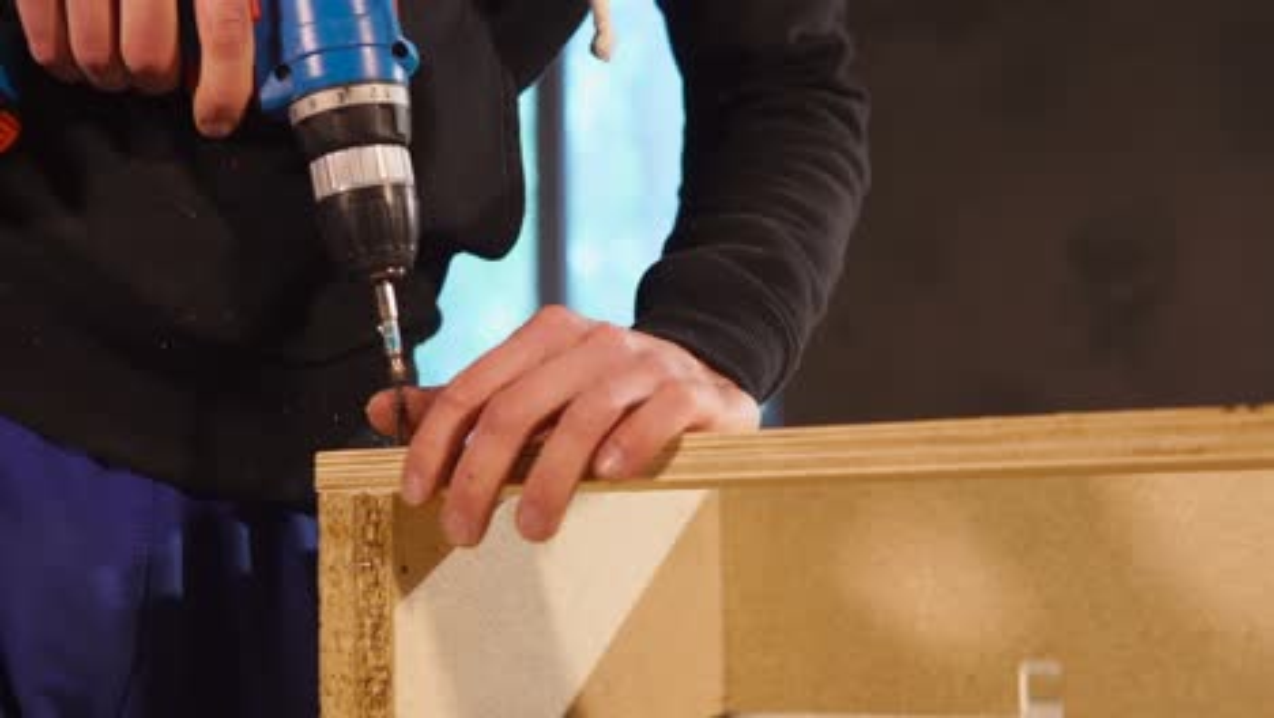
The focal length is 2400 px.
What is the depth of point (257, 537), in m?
1.242
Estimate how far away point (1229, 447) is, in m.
0.928
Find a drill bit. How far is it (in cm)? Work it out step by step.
Position in the image: (393, 354)
Edge pixels: (382, 278), (406, 441)
Size in the image = √((406 - 382)² + (441 - 278)²) = 165 px
Actual size ≈ 8.0 cm
Distance = focal length · actual size / size in the image = 2400 · 8.0 / 165 = 116.4 cm
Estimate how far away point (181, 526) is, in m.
1.204
